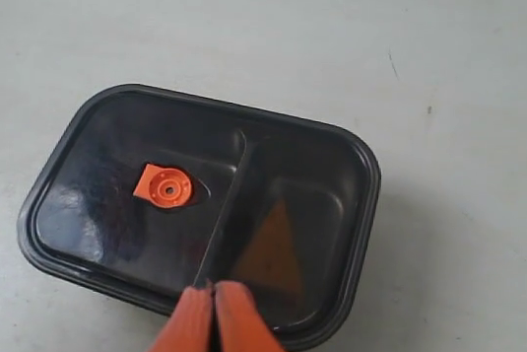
Measured end to end, the lid at column 164, row 191 is approximately 22.3 centimetres.
Relative to the camera, the lid at column 164, row 191 sits at a depth of 32.2 centimetres.
